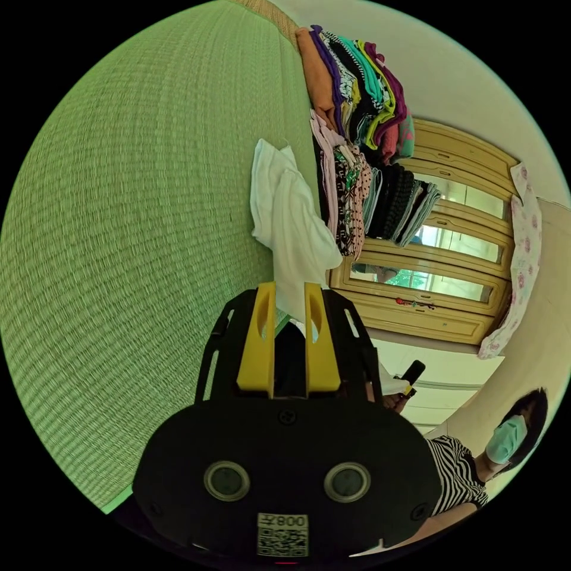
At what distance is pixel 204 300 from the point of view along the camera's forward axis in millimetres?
162

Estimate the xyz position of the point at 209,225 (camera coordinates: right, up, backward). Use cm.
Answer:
(-7.9, 6.5, -15.4)

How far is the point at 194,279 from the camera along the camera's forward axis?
0.15 m

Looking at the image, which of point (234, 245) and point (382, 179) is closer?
point (234, 245)

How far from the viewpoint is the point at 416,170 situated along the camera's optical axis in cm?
89.3

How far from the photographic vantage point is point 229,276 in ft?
0.63

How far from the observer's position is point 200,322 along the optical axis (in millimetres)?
159

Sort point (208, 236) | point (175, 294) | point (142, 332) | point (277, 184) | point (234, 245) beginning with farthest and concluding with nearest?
1. point (277, 184)
2. point (234, 245)
3. point (208, 236)
4. point (175, 294)
5. point (142, 332)

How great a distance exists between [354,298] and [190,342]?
5.558 feet

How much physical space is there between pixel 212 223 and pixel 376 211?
104.3 cm

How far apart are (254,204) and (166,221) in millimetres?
127

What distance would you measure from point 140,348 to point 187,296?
2.52 inches

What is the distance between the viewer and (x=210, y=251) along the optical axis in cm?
16.0

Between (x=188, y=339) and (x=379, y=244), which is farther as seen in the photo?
(x=379, y=244)

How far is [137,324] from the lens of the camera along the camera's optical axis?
10.0cm

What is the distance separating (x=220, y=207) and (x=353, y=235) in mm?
493

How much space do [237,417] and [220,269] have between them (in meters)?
0.16

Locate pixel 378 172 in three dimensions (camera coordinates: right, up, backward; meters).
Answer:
(0.537, 0.688, -0.754)

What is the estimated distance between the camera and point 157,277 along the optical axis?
0.374ft

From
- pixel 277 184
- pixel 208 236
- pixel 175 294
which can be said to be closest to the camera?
pixel 175 294

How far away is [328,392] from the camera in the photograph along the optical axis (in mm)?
61

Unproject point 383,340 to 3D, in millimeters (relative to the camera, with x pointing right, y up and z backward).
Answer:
(1057, -558, -1622)

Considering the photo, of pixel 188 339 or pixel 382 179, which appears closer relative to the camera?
pixel 188 339
